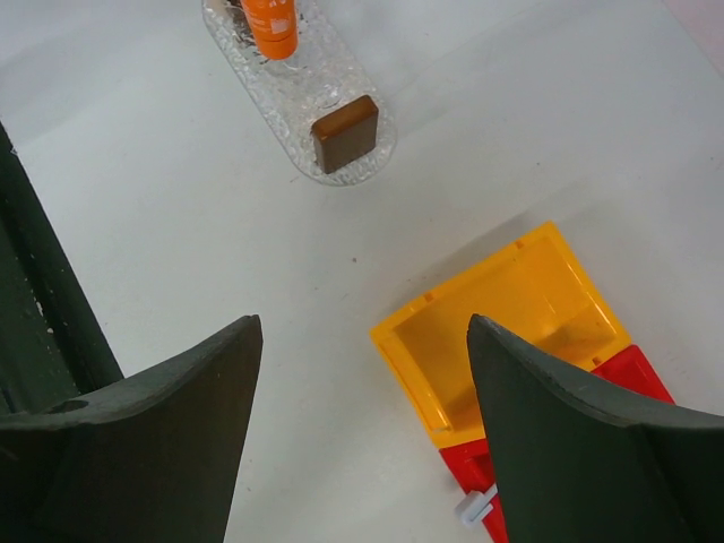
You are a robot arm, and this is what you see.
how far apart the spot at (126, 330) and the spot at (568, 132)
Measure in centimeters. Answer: 49.5 cm
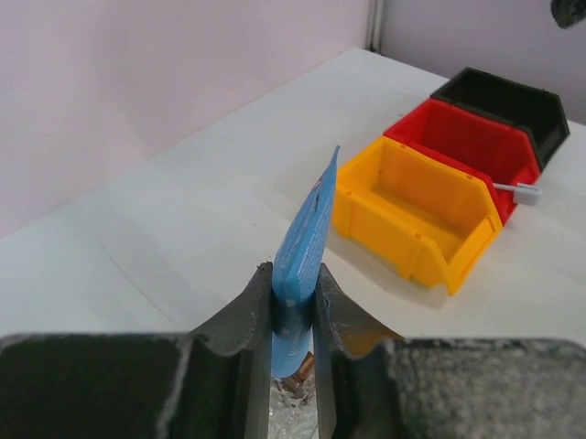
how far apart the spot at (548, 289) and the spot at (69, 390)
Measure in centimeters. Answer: 47.7 cm
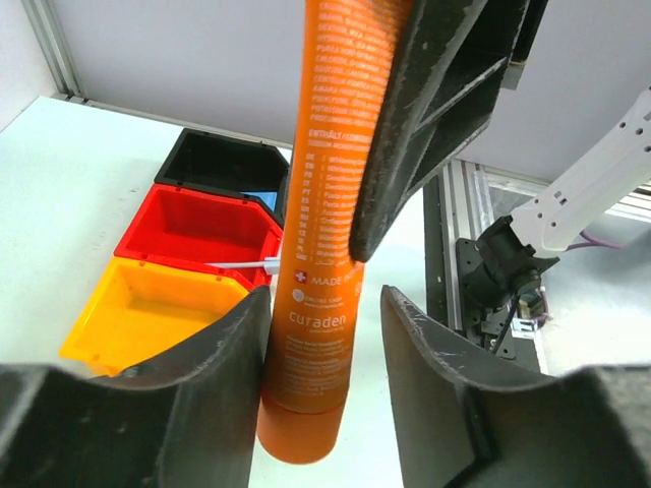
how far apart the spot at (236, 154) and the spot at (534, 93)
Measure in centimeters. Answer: 50.3 cm
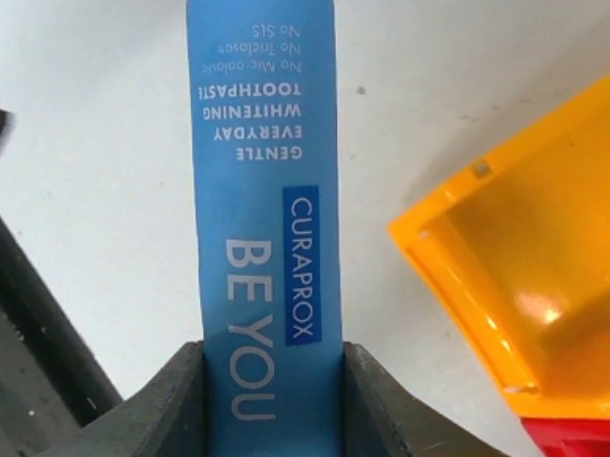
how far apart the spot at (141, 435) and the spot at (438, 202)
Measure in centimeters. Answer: 20.8 cm
